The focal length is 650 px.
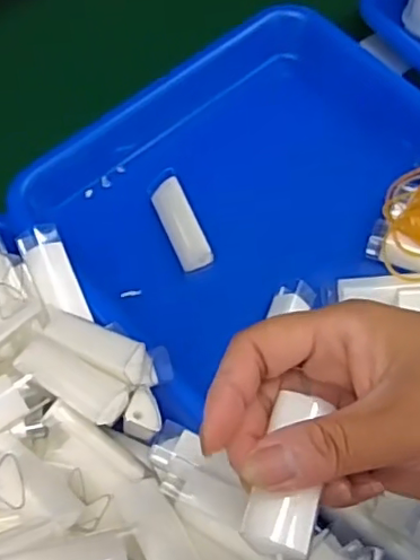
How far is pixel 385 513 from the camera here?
309 millimetres

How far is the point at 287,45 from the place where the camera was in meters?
0.465

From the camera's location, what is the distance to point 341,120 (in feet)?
1.490

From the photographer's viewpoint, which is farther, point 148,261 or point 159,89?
point 159,89

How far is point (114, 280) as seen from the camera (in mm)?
393

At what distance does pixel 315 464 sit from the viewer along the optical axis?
0.196 meters

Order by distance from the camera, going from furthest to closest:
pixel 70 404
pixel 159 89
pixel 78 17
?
pixel 78 17 → pixel 159 89 → pixel 70 404

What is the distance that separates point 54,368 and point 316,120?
0.817 ft

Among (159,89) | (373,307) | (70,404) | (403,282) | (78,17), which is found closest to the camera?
(373,307)

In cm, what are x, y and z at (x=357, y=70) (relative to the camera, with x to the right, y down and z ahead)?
(9.6, -13.3, 45.9)

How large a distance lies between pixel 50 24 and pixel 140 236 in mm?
414

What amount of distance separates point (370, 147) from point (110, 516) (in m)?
0.289

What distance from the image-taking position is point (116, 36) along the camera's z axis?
74.8 cm

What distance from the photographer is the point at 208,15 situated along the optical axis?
762mm

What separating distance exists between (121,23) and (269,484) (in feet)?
2.146

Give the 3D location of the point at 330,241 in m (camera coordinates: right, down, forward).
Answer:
(0.072, -0.022, 0.408)

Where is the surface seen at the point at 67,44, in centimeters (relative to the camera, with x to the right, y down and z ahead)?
(-15.0, -24.1, 73.5)

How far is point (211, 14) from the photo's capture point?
763 millimetres

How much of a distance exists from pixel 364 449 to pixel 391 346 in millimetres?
37

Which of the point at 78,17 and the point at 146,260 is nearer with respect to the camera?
the point at 146,260

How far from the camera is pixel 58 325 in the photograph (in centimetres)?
33.0

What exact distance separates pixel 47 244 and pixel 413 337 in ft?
0.694
